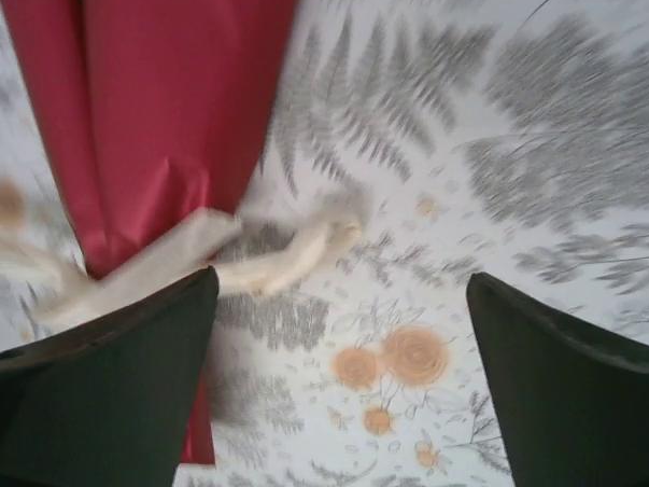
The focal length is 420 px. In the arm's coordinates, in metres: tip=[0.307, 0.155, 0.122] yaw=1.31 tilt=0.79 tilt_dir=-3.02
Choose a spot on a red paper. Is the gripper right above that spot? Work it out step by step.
Red paper: pixel (152, 72)
Going straight down, the gripper lands at: (409, 233)
Offset right in the picture ≈ -0.125 m
Offset up in the picture ≈ 0.088 m
Picture right, in the arm's axes = (cos(yaw), sin(yaw)) = (cos(1.31), sin(1.31)) = (0.258, 0.966)
Picture up, in the arm's axes = (-sin(yaw), cos(yaw)) = (-0.966, 0.258)
Move = offset right × picture right + offset up × picture up = -0.125 × (0.258, 0.966) + 0.088 × (-0.966, 0.258) = (-0.117, -0.098) m
Goal = tip + move = (0.307, 0.155) + (-0.117, -0.098) = (0.190, 0.057) m
Distance to move = √((-0.117)² + (-0.098)²) = 0.153 m
Lined up (within 0.02 m)? 0.153 ≥ 0.02, so no
